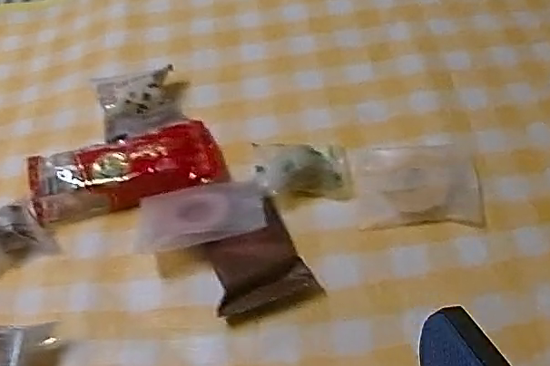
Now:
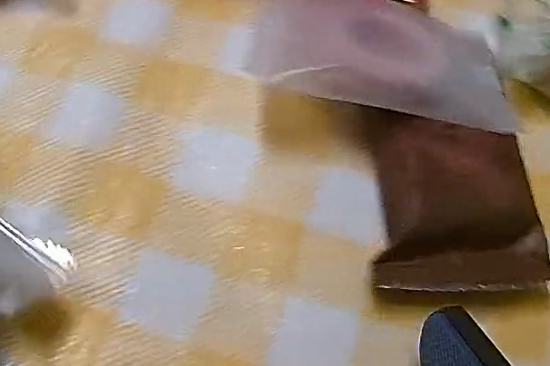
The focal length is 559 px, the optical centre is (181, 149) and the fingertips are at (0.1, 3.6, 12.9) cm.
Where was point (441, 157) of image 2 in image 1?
[237, 252]
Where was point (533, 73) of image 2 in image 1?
[279, 189]
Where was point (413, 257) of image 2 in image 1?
[236, 299]
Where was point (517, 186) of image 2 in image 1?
[284, 246]
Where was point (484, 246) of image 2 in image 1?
[270, 282]
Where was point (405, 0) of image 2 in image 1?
[207, 181]
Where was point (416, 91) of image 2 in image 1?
[214, 230]
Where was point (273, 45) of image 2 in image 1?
[147, 237]
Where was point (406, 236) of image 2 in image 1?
[229, 292]
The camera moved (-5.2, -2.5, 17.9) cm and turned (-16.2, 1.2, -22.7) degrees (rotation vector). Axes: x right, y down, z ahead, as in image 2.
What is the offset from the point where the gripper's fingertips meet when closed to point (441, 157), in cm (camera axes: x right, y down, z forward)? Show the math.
Match in image 1: (237, 252)
Lens distortion: too large to triangulate
Estimated depth ~ 13.5 cm
Right of the camera ~ 6.8 cm
Down from the camera ~ 0.2 cm
From the fingertips = (right, down, depth) - fingertips = (6.8, 0.2, 13.5) - (0.1, 3.6, 12.9) = (6.7, -3.4, 0.6) cm
Between the fingers? no
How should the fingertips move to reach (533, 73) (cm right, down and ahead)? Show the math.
Match in image 1: (279, 189)
Lens distortion: too large to triangulate
Estimated depth ~ 15.5 cm
Right of the camera ~ 11.4 cm
Down from the camera ~ -2.5 cm
From the fingertips = (right, down, depth) - fingertips = (11.4, -2.5, 15.5) - (0.1, 3.6, 12.9) = (11.3, -6.1, 2.6) cm
Between the fingers? no
